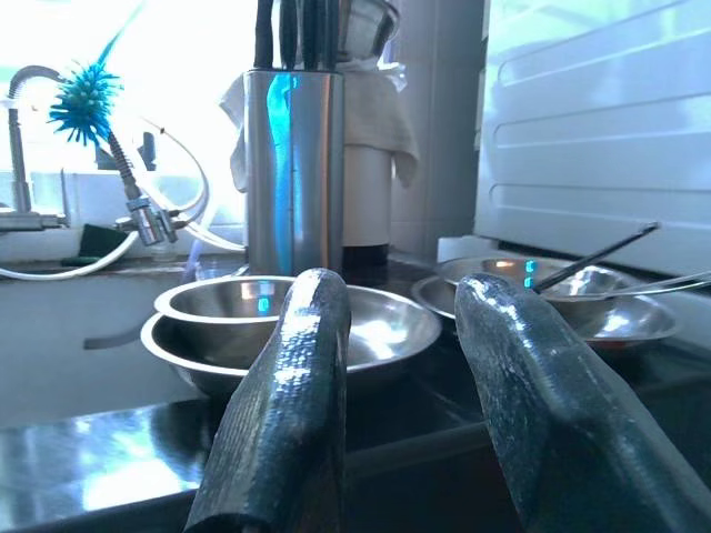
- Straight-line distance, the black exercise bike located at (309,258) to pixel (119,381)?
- Can't see any black exercise bike.
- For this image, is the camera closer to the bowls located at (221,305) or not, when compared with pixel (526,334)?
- No.
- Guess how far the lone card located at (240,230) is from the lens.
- Can't see any lone card.
